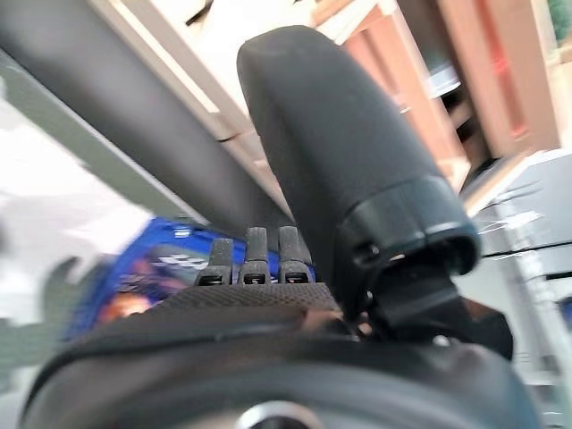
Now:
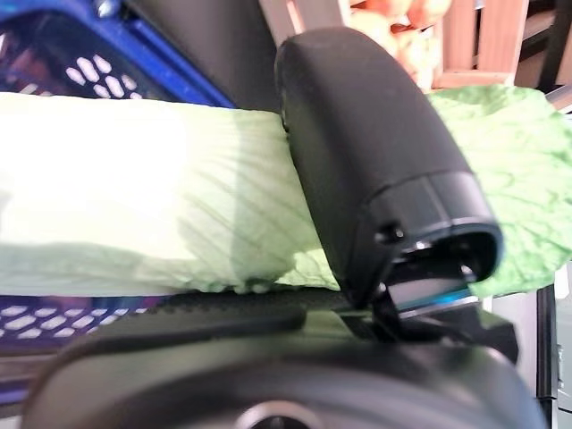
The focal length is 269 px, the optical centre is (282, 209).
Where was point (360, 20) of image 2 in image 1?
hidden
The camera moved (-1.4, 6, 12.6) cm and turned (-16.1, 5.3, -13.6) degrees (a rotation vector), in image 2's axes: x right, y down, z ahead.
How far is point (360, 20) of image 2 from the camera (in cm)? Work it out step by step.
In image 1: hidden, so can't triangulate
Depth ≈ 29.3 cm
